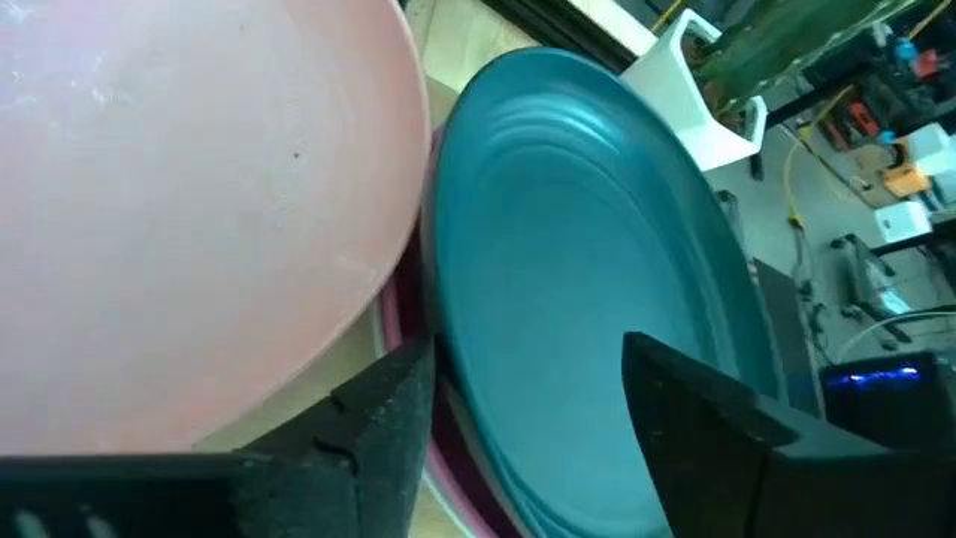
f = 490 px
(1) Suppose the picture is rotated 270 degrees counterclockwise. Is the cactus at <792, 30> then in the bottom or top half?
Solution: Bottom.
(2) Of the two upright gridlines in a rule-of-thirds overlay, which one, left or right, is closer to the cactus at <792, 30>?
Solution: Right.
